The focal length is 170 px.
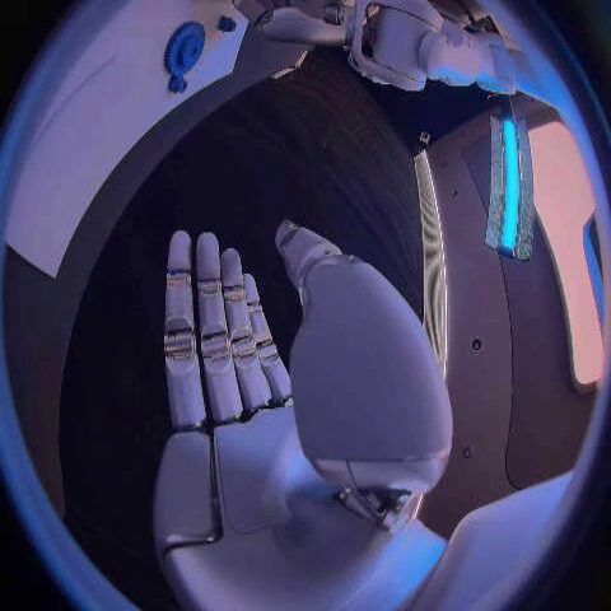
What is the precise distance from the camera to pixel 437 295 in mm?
1268

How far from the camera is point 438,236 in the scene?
4.705 ft

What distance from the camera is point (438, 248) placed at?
1395 millimetres

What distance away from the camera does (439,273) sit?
132.7 centimetres
